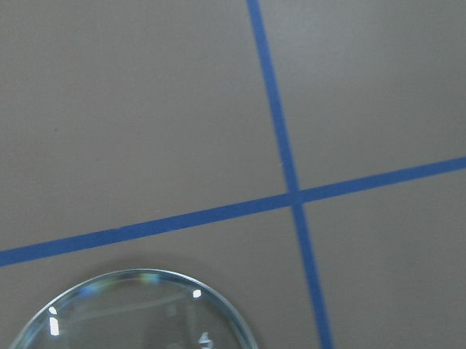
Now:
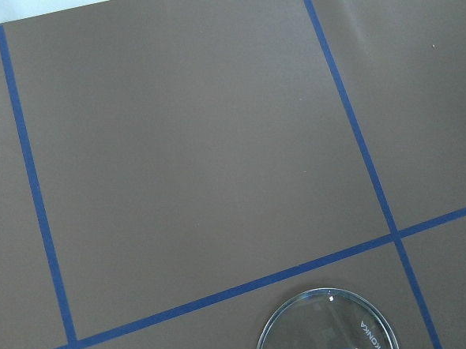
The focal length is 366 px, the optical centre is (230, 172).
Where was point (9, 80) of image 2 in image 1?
out of view
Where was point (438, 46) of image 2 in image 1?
out of view
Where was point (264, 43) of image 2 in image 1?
out of view
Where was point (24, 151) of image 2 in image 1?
out of view
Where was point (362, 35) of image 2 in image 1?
out of view
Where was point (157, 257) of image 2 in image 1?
out of view
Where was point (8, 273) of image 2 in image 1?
out of view
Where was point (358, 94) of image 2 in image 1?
out of view
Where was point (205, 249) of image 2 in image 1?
out of view
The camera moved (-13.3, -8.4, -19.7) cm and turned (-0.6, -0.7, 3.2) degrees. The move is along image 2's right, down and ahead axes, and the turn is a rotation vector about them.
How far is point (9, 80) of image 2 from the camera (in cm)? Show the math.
Same point in image 1: out of view, so can't triangulate
Estimated depth ≈ 45.1 cm
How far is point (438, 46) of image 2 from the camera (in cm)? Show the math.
Same point in image 1: out of view, so can't triangulate
Estimated depth ≈ 51.9 cm
